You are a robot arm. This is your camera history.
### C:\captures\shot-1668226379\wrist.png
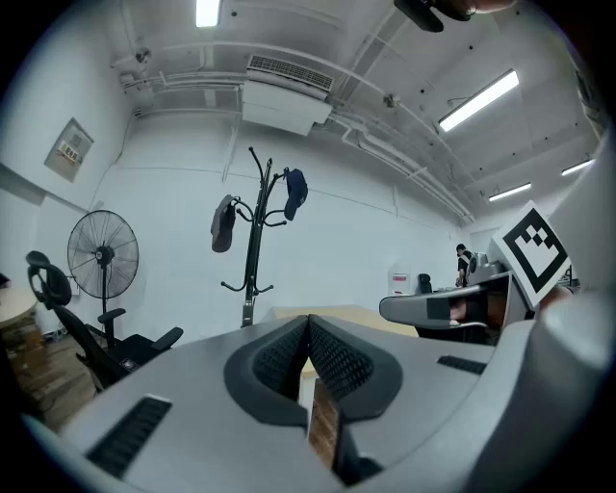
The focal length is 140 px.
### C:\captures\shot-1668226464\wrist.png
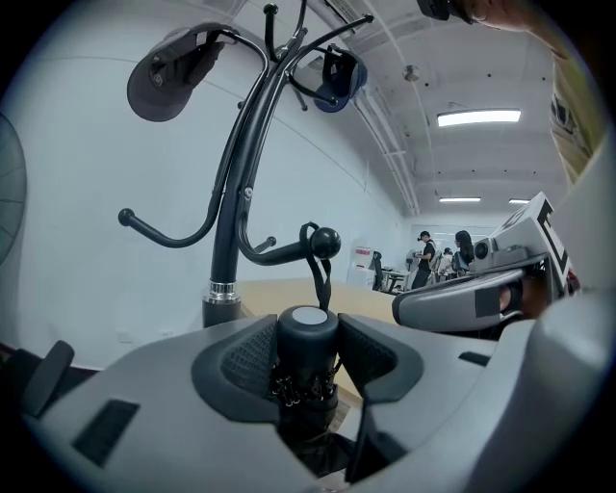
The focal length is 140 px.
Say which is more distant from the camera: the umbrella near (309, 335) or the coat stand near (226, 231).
The coat stand

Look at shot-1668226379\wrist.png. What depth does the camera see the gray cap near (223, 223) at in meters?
~0.74 m

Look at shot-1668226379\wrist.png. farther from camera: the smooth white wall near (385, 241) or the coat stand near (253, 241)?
The smooth white wall

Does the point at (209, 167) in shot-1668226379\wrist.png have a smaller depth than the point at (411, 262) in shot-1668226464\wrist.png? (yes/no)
Yes

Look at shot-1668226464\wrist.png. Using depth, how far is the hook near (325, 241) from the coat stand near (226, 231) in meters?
~0.12 m

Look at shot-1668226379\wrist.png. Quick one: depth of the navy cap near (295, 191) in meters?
~0.71 m

